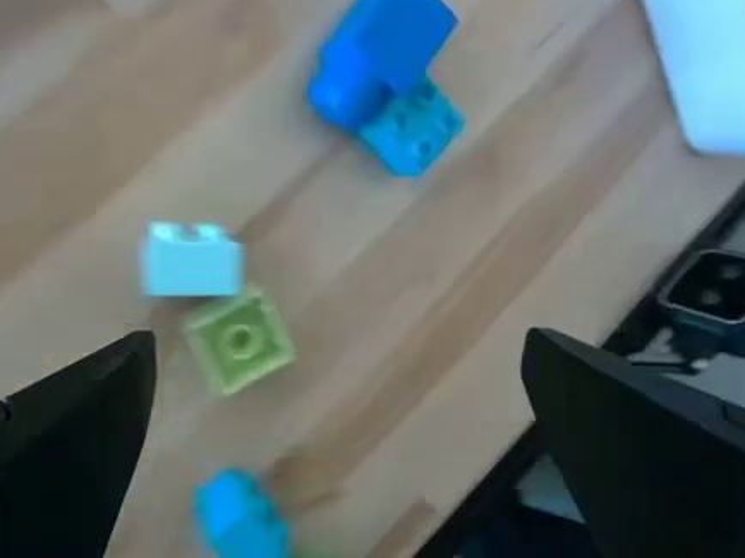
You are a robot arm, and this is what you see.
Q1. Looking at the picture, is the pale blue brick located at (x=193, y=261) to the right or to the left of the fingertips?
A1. Left

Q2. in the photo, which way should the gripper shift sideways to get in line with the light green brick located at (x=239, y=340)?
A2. Left

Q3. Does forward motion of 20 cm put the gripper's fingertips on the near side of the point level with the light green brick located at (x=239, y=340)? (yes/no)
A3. No

